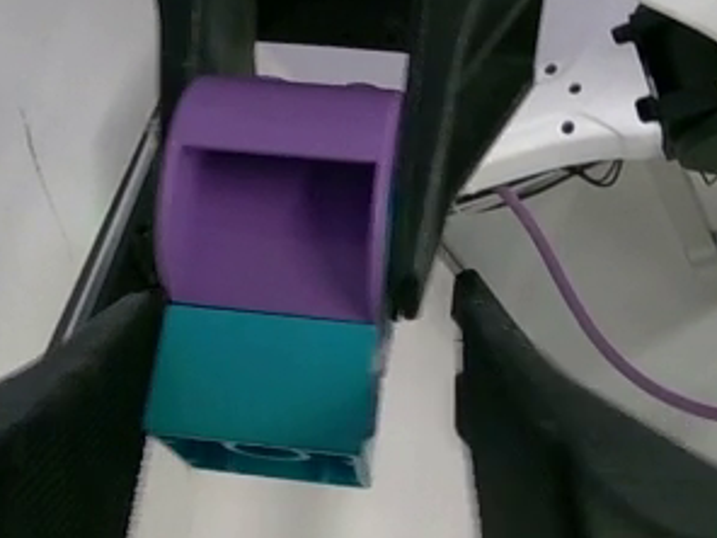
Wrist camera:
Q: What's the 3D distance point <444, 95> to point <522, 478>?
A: The distance is about 6.7cm.
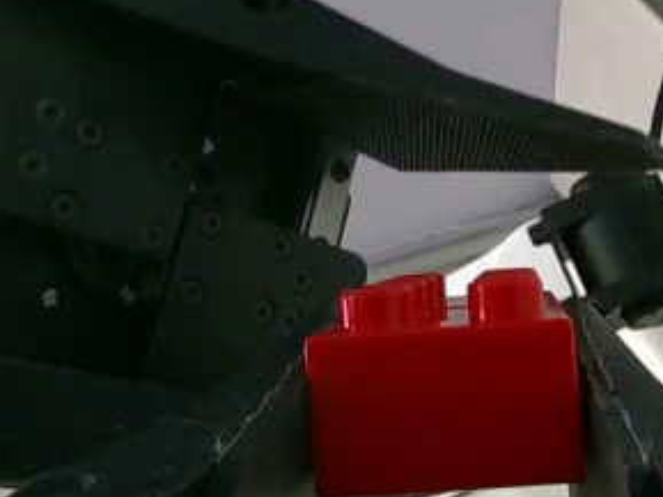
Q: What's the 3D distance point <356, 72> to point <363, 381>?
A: The distance is about 7.4cm.
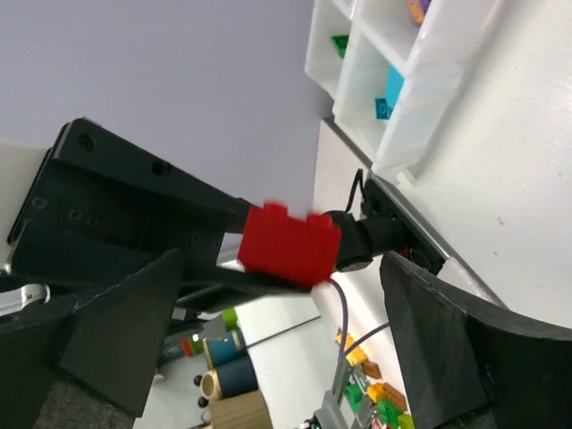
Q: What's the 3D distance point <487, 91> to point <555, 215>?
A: The distance is about 13.9cm.
